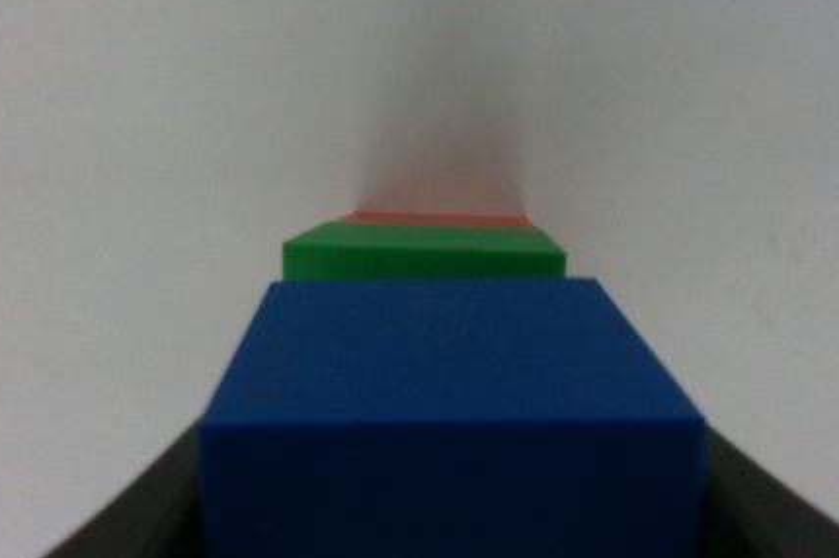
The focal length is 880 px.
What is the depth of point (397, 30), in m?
0.239
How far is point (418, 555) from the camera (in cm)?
10.0
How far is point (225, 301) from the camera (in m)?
0.251
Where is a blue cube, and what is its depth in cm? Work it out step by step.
Pixel: (449, 426)
Opposite edges: (199, 447), (705, 447)
Size in pixels = 705 − 199 = 506 px
True size ≈ 5.6 cm
Depth = focal length × true size / size in pixels = 880 × 5.6 / 506 = 9.7 cm
